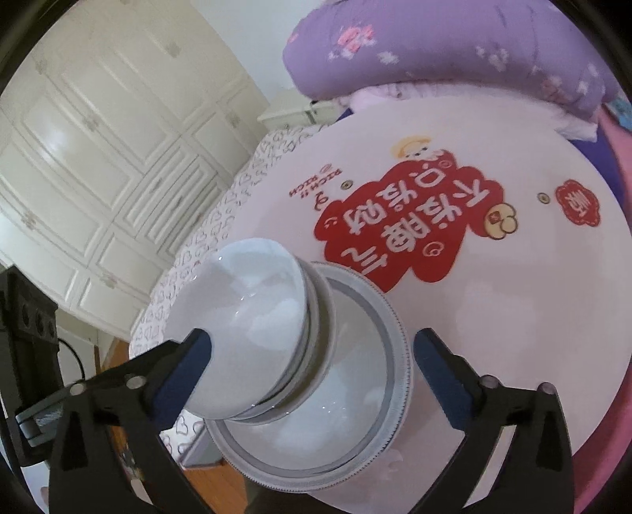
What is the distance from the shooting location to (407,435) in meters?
0.14

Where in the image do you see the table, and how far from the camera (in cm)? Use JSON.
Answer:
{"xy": [494, 336], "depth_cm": 14.6}

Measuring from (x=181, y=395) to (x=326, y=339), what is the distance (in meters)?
0.08

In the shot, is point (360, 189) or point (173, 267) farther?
point (173, 267)

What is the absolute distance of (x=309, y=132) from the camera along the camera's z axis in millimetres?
1243

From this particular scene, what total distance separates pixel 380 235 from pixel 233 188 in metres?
1.37

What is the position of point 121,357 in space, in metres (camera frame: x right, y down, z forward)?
(-1.904, 0.961, 1.727)

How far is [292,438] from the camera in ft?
0.52

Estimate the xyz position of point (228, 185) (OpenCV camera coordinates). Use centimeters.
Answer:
(-67.4, -61.3, 181.4)

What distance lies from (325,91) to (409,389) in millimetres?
803

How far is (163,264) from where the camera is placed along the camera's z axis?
63.81 inches

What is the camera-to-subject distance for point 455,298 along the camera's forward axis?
0.18 meters

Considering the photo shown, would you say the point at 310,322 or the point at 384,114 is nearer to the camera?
the point at 310,322

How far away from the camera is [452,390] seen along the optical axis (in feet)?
0.23

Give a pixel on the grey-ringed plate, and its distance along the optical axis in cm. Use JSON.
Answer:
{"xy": [356, 403], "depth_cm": 15.6}

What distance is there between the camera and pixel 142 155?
1243 millimetres

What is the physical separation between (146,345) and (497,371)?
4.843ft

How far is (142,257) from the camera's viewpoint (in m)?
1.48

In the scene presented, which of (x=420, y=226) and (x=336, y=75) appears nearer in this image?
(x=420, y=226)
